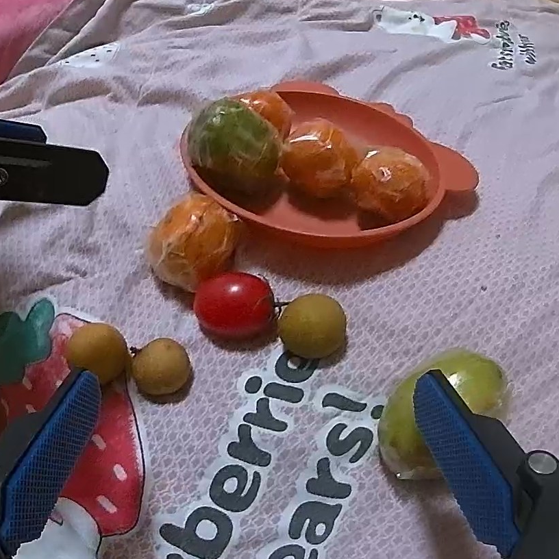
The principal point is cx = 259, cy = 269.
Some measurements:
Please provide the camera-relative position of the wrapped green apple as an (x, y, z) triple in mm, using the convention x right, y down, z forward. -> (-10, -56, 200)
